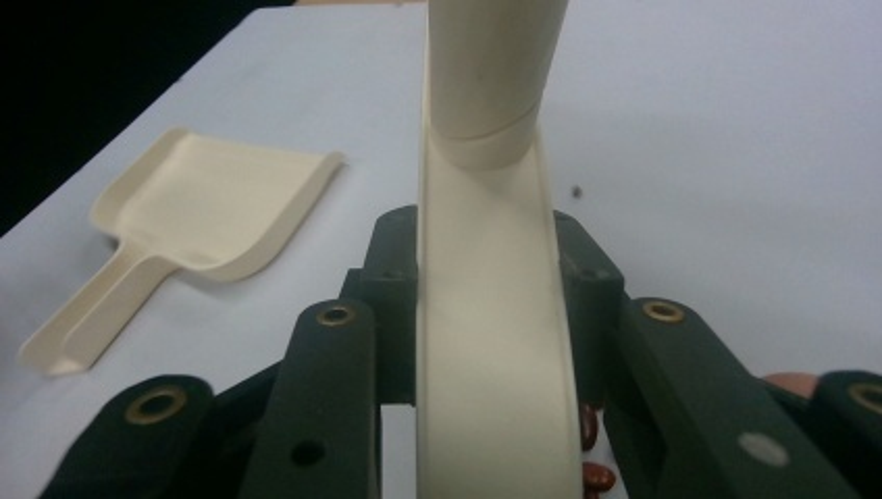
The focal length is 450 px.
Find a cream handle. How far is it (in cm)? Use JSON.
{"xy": [71, 339], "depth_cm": 23.8}
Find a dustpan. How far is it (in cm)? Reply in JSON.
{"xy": [202, 208], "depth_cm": 30.0}
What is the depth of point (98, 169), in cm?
38.6
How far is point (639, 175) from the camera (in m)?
0.21
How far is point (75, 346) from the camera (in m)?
0.24
